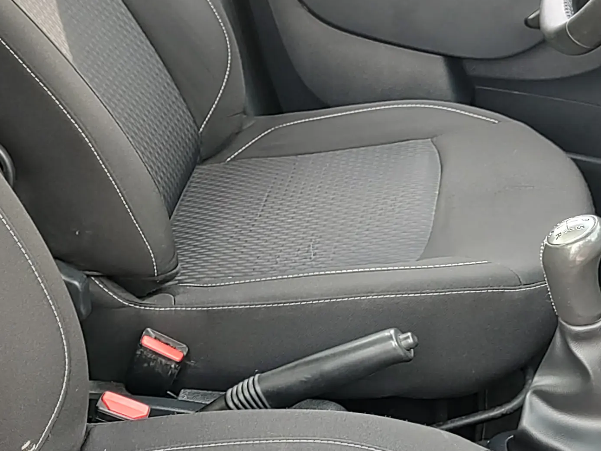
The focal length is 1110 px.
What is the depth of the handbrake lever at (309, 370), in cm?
107.4
